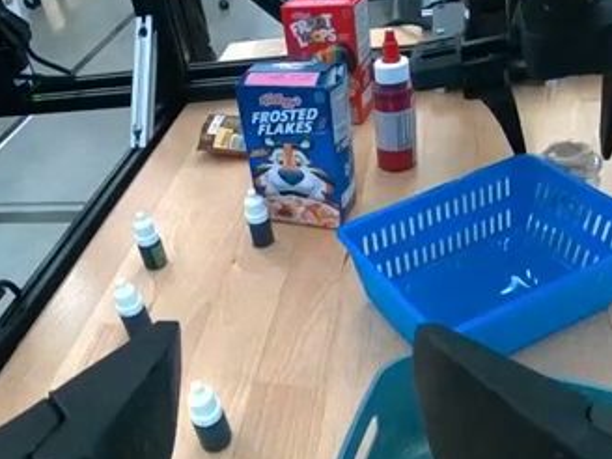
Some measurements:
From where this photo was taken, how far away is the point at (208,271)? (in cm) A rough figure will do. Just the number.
47
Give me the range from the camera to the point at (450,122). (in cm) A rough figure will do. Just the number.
60
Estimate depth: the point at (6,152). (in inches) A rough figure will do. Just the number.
106
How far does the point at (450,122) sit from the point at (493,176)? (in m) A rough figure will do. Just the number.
0.19
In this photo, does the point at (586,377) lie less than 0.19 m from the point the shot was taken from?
no
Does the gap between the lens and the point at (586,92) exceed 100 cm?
no
